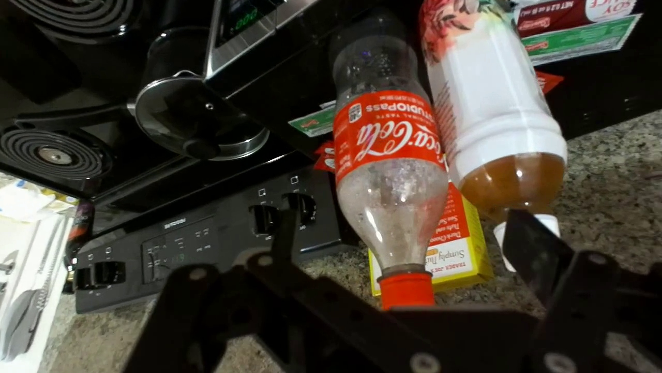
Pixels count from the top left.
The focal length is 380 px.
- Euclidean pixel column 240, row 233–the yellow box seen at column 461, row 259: 42.1 cm
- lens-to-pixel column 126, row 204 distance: 103.3 cm
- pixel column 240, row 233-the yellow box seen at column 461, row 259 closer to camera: the yellow box seen at column 461, row 259
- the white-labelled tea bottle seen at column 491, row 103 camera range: 21.7 cm
